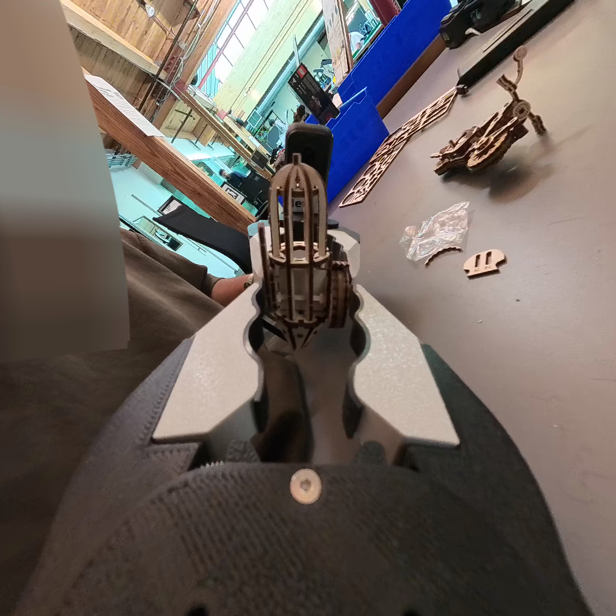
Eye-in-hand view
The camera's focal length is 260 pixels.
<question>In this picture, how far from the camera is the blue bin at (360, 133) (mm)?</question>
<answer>553</answer>
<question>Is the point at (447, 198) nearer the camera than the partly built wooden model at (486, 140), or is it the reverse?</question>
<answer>partly built wooden model at (486, 140)</answer>
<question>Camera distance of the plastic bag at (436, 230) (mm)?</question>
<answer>258</answer>
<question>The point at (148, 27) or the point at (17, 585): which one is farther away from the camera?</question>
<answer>point at (148, 27)</answer>
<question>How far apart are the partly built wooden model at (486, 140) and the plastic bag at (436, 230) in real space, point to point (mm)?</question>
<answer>79</answer>
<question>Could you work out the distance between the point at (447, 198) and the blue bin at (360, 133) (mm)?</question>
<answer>373</answer>
